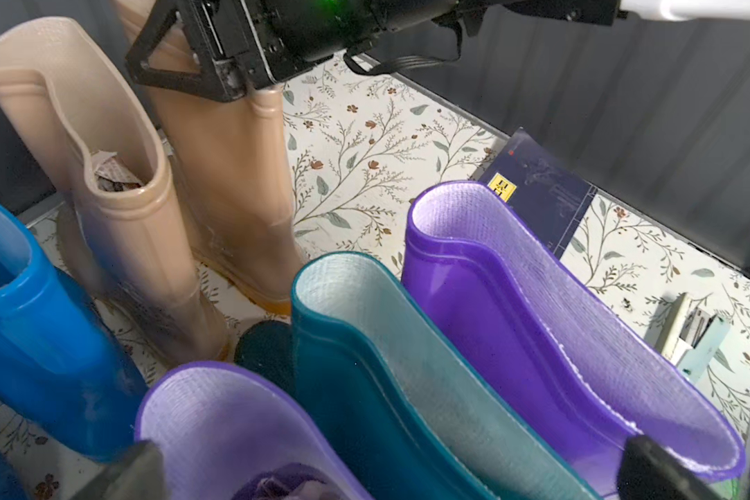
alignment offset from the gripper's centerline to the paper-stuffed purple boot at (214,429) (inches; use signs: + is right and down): -2.9, 3.2
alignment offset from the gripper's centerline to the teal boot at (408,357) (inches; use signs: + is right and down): 0.3, 1.9
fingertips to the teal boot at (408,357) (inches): 3.5
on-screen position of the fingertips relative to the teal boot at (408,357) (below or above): below
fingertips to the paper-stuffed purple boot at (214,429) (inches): 5.1
